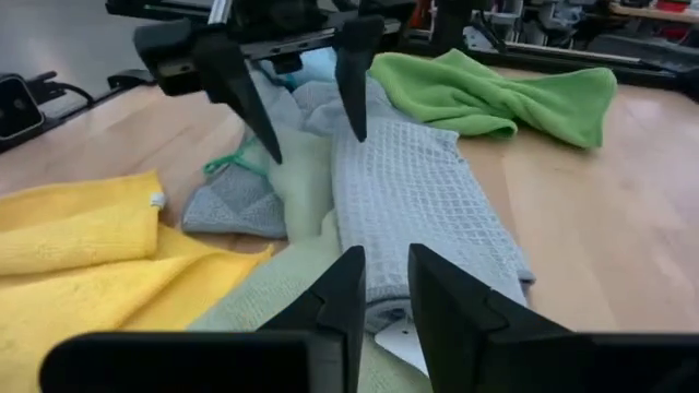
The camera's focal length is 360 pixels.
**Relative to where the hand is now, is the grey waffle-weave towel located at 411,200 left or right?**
Right, as far as I can tell.

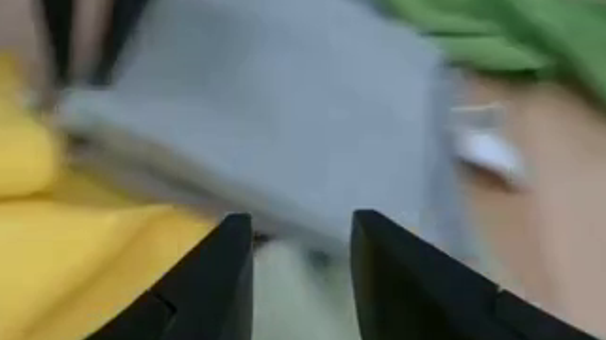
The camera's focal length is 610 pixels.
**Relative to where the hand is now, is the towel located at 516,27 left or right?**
Right, as far as I can tell.

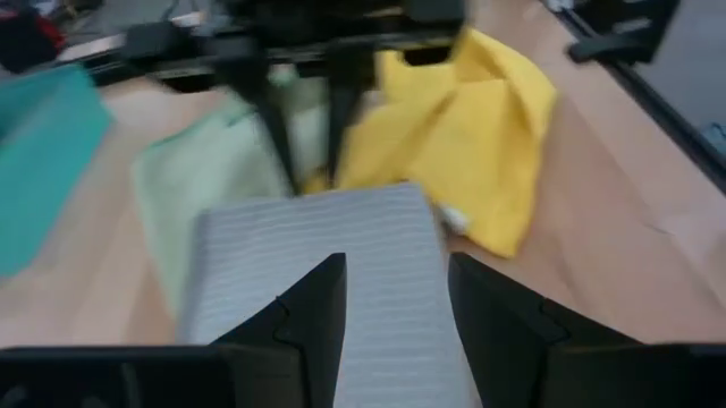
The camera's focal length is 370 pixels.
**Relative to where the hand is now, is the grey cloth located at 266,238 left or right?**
Left, as far as I can tell.

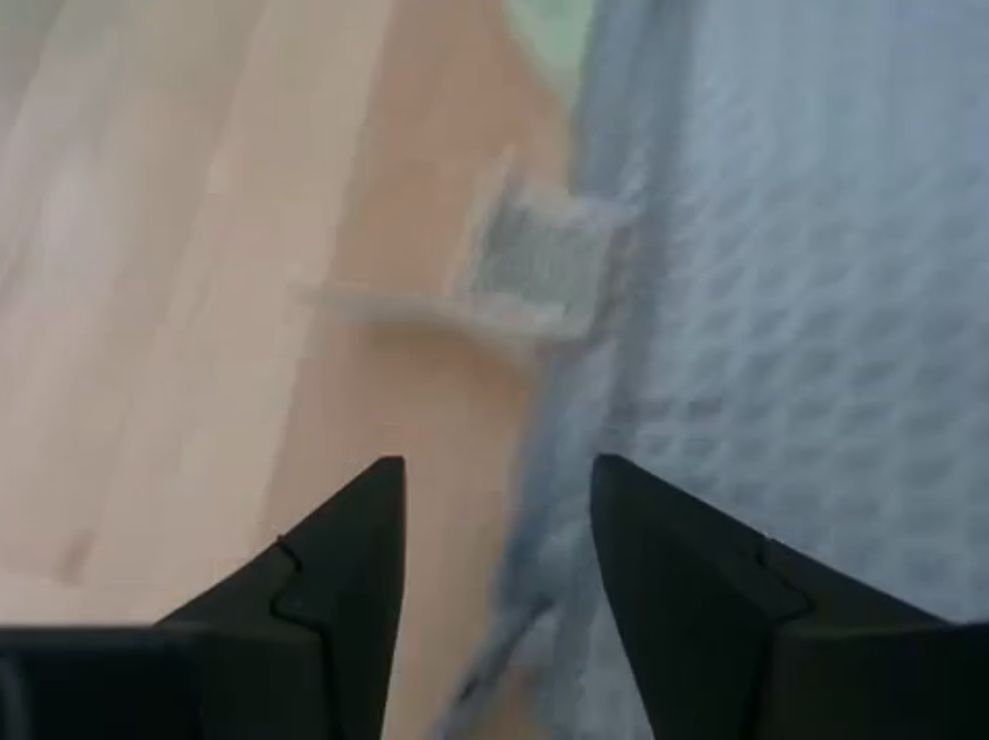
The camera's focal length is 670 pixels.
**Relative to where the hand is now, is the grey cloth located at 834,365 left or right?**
Right, as far as I can tell.

